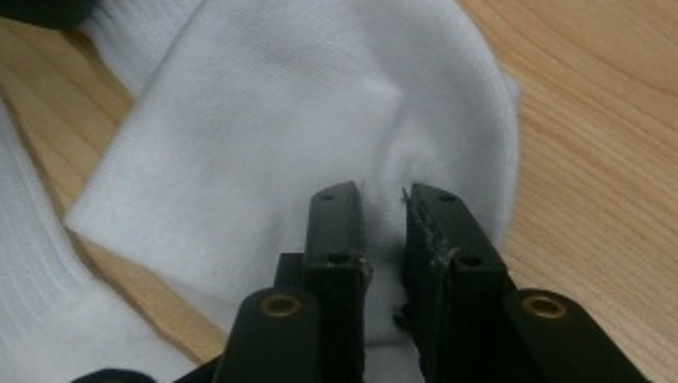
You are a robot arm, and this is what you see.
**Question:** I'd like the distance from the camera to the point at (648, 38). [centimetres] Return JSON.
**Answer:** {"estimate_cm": 14.5}

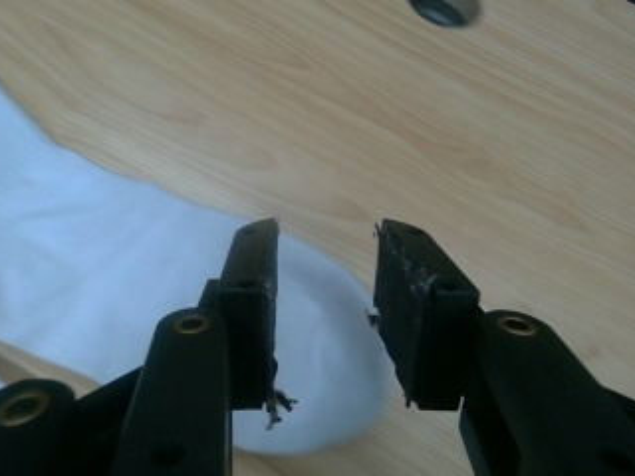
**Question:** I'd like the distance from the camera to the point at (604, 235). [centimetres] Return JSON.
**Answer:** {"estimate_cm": 22.5}

